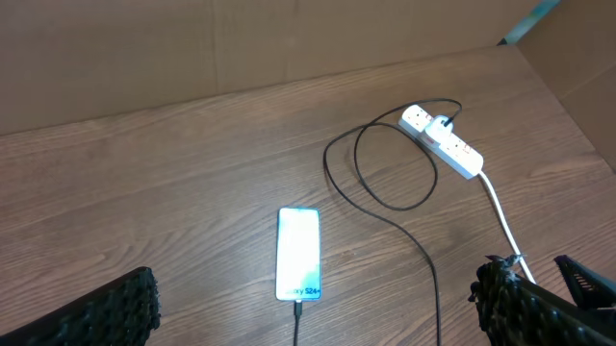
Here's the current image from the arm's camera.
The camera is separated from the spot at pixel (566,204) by 722 mm.
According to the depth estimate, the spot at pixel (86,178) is 533 mm from the camera.
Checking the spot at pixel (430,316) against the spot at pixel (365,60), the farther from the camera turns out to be the spot at pixel (365,60).
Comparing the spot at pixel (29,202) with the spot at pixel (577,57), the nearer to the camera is the spot at pixel (29,202).
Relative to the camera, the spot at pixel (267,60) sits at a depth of 622 mm.
